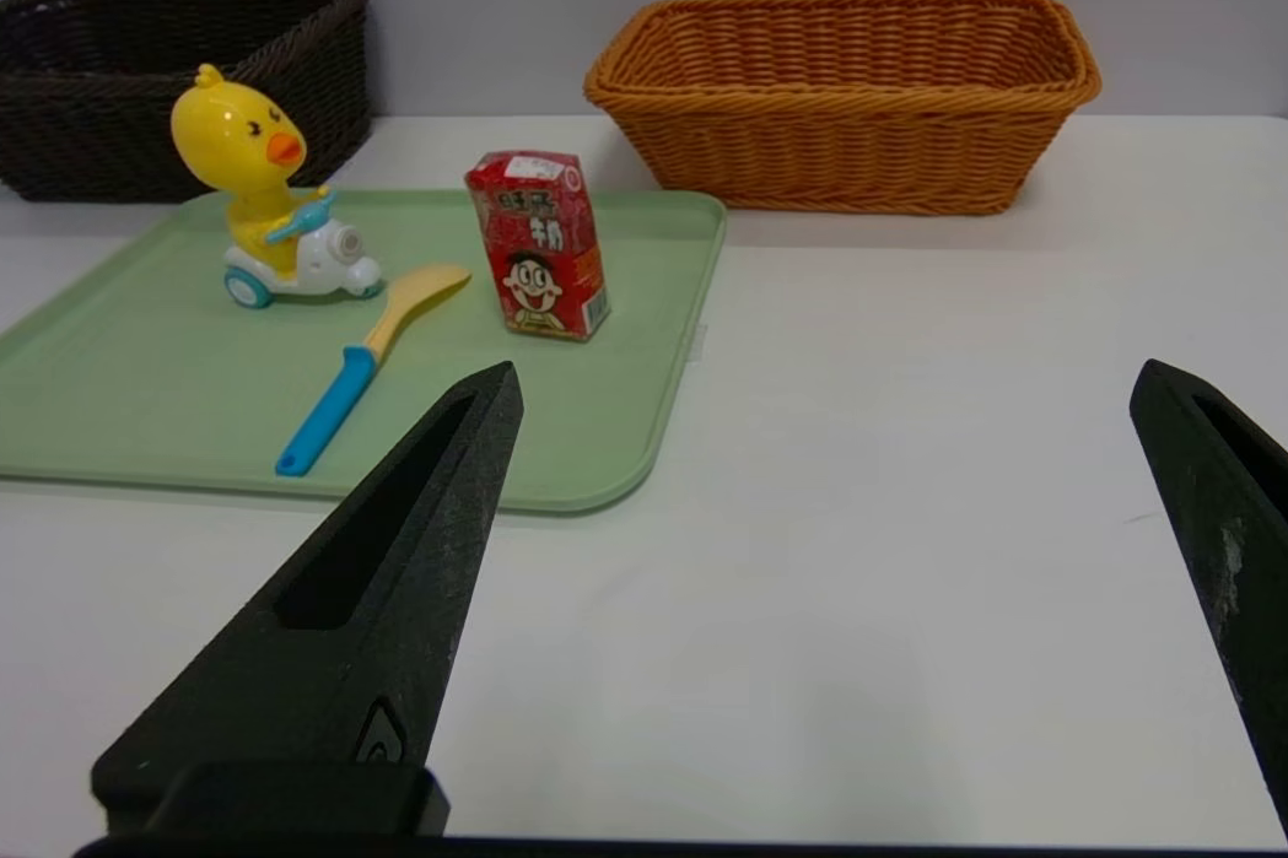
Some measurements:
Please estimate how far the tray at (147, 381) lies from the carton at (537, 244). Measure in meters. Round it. 0.22 m.
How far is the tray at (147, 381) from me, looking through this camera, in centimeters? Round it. 41 cm.
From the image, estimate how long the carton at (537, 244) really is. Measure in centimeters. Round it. 9 cm.
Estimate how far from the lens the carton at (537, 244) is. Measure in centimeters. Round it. 38 cm.
